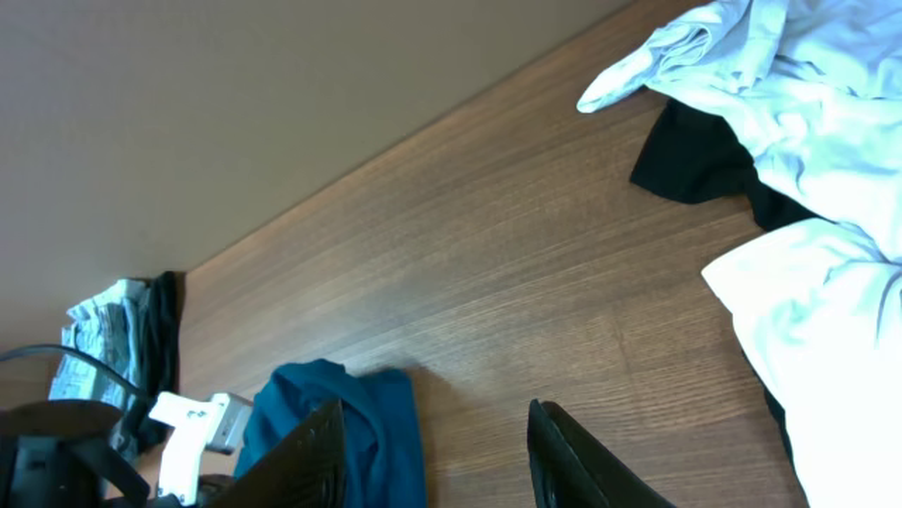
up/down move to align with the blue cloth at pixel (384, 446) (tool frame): down 24.7 cm
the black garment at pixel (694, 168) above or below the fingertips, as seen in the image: above
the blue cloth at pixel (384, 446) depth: 39.8 cm
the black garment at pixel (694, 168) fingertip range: 35.1 cm
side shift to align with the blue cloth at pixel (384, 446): left 5.6 cm
